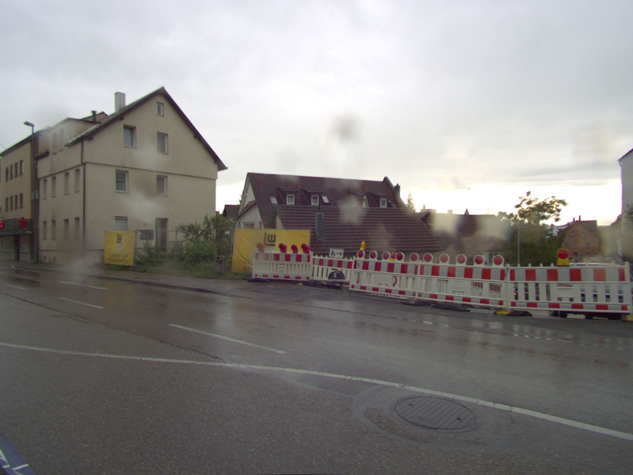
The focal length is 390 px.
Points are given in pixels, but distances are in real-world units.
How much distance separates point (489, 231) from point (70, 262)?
46.2m

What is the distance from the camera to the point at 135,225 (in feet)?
83.2

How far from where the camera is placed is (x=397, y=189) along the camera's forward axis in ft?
158

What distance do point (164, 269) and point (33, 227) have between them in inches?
773

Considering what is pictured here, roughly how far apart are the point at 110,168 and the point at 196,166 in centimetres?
633

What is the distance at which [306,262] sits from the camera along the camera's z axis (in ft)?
44.7

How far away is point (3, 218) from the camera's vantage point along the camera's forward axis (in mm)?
35886

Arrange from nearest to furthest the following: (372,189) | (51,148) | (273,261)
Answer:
(273,261), (51,148), (372,189)

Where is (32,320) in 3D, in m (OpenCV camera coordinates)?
(-5.83, 1.66, 7.90)

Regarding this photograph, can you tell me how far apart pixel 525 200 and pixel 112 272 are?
4507 centimetres

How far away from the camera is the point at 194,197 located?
28.9 metres

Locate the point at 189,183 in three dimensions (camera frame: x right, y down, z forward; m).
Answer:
(-9.30, -3.83, 28.57)

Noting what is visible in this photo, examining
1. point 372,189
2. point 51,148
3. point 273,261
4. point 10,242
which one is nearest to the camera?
point 273,261

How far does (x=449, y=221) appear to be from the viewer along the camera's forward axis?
5525 centimetres

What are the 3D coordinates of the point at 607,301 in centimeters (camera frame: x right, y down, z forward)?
(605, 129, 846)

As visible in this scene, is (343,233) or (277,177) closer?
(343,233)

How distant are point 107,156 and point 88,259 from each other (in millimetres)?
6204

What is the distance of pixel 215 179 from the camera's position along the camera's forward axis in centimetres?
3022

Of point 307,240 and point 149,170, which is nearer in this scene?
point 307,240

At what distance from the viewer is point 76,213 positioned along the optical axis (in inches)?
944

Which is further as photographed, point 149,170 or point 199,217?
point 199,217

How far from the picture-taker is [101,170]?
23.7 metres

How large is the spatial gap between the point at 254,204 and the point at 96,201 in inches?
747
